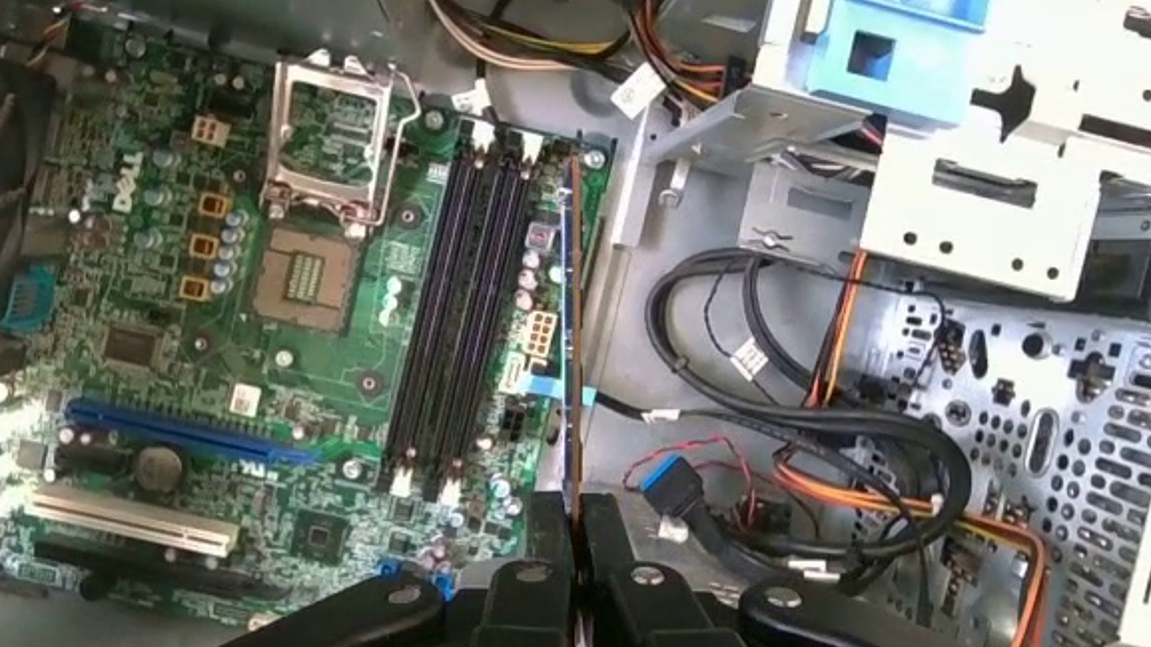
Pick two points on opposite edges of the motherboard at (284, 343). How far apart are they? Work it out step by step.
Real size ≈ 24.9 cm
Edge pixels: (225, 622), (344, 66)
Size in the image = √((344 − 225)² + (622 − 66)²) = 569 px
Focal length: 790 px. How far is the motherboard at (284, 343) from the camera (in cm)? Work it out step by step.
Distance from the camera = focal length × real size / size in the image = 790 × 24.9 / 569 = 34.6 cm
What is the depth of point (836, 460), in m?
0.299
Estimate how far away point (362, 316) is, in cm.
34.7
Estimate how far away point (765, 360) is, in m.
0.358
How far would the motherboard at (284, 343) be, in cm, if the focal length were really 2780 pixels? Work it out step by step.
Distance from the camera = focal length × real size / size in the image = 2780 × 24.9 / 569 = 121.7 cm
